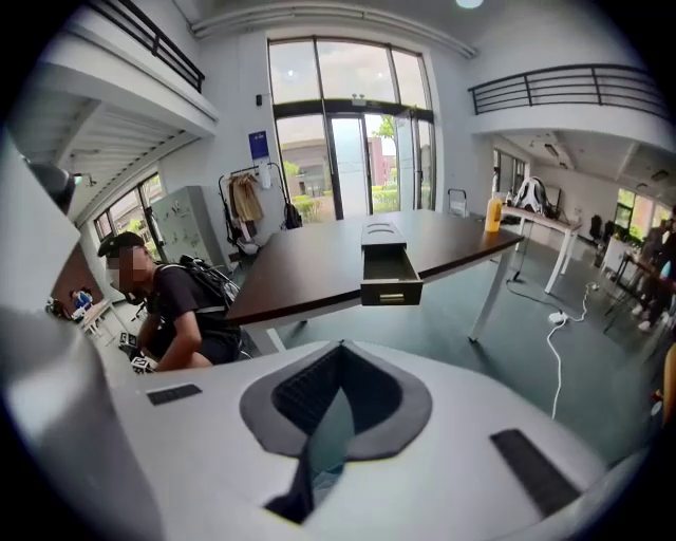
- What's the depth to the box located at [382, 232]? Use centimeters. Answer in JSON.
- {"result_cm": 47.9}
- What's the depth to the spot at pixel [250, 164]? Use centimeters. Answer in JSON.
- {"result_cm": 226.9}
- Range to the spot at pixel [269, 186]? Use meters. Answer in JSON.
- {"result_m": 2.382}
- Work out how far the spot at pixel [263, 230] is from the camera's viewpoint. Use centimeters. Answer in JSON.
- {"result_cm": 275.0}
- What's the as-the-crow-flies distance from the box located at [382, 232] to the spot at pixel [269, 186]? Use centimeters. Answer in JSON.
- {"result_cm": 260.6}
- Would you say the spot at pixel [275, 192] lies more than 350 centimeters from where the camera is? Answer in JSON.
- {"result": false}
